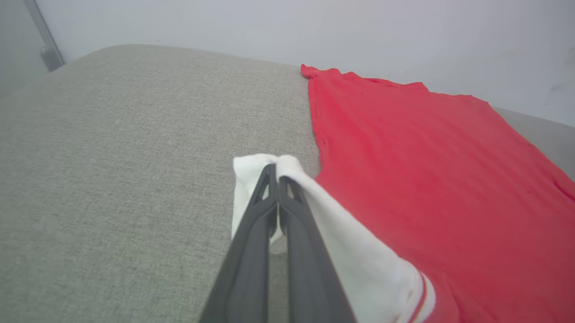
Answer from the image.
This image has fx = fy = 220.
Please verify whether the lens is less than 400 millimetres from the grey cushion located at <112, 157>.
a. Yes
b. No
a
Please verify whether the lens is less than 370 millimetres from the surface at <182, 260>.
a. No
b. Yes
b
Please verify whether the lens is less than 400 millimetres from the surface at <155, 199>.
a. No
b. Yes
b
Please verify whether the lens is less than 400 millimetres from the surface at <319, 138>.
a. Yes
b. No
a
